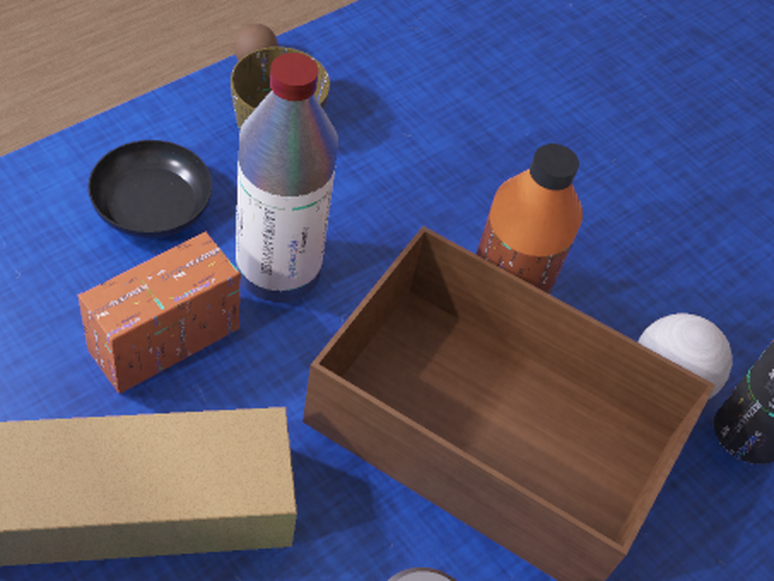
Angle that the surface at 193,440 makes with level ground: 0°
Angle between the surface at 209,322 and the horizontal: 90°
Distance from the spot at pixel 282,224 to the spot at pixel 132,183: 18.2 cm
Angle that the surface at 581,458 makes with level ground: 0°
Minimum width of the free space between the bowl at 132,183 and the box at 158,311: 4.6 cm
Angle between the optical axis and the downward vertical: 37°
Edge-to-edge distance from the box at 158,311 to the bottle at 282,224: 2.5 cm
